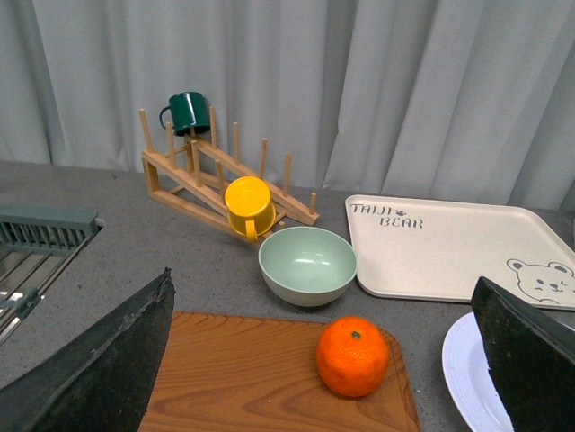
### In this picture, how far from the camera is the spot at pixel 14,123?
around 74.7 centimeters

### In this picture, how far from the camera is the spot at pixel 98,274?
around 52.1 centimeters

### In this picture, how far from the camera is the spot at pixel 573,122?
around 66.6 centimeters

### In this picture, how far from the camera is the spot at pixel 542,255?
around 62.3 centimeters

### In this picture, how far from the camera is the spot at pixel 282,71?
around 64.5 centimeters

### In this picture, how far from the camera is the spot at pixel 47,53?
around 65.4 centimeters

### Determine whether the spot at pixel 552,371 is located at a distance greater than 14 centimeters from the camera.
no

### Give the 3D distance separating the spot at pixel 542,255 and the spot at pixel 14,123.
around 106.1 centimeters

